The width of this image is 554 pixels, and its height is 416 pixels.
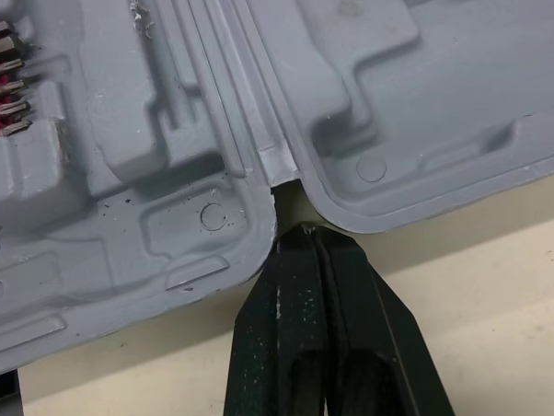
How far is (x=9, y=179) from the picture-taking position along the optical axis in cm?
9.8

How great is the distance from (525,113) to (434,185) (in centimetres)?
4.2

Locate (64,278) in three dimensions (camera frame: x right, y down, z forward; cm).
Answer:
(-6.3, 2.1, 10.6)

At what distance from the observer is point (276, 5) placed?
10.0 cm

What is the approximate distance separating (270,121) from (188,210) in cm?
3.7

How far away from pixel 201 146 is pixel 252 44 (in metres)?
0.03

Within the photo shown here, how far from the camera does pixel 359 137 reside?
101mm

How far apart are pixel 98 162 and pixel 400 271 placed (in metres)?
0.09

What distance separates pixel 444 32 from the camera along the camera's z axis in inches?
4.12

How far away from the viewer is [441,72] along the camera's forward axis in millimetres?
103

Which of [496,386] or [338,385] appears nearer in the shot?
[338,385]

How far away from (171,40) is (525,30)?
4.06 inches

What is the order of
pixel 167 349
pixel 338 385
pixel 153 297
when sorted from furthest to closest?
1. pixel 167 349
2. pixel 153 297
3. pixel 338 385

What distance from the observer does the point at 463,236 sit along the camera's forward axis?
0.10 meters

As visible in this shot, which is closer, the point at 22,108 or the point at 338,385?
the point at 338,385

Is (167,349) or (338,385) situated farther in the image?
(167,349)

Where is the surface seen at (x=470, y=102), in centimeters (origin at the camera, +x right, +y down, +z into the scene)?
(5.5, -3.0, 10.0)

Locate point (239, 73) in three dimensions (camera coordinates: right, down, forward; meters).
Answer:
(-0.010, -0.035, 0.094)

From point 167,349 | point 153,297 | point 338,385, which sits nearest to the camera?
point 338,385

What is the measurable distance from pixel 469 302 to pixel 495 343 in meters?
0.01

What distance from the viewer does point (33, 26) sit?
0.407 feet

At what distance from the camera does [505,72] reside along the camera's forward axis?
101 millimetres

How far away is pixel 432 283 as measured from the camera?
0.10m
